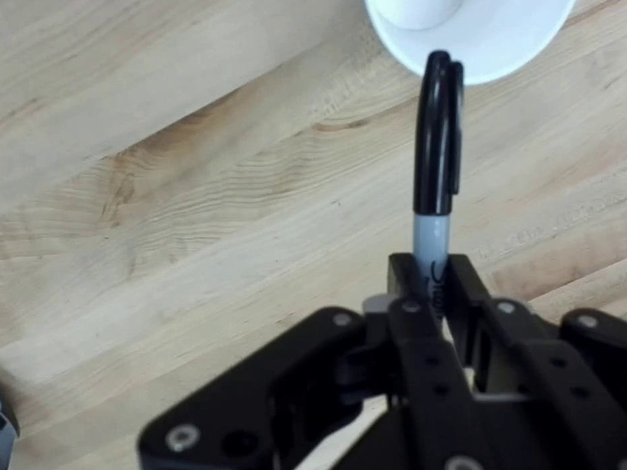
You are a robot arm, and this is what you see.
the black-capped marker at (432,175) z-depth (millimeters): 150
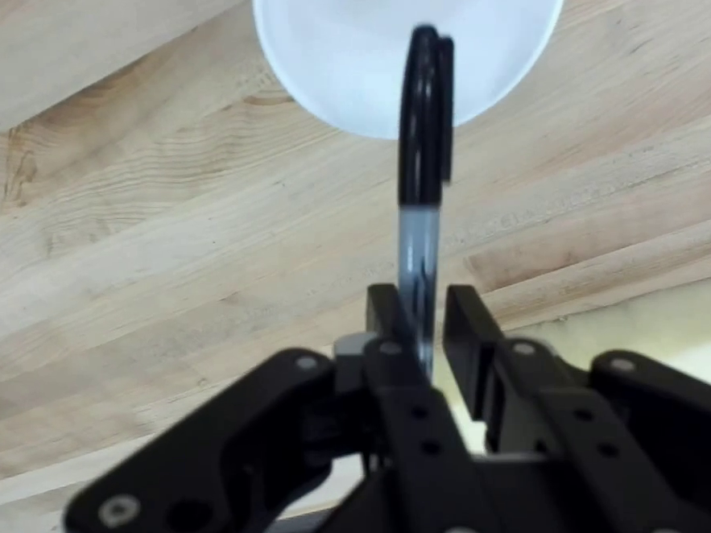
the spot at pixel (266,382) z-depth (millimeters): 113
